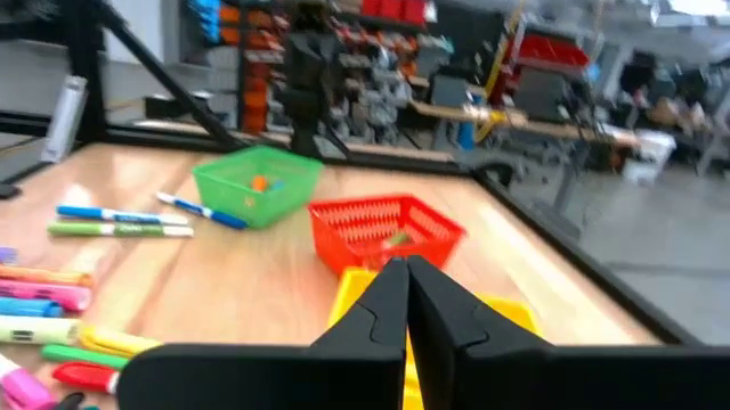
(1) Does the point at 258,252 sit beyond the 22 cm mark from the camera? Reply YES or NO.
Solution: YES
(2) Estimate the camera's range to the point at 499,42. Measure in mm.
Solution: 3525 mm
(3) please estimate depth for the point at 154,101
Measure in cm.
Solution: 319.5 cm
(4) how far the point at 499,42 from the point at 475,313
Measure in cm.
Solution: 400.5 cm
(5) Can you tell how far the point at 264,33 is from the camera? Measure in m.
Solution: 2.192 m
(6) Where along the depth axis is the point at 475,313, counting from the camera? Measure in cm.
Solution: 6.9 cm
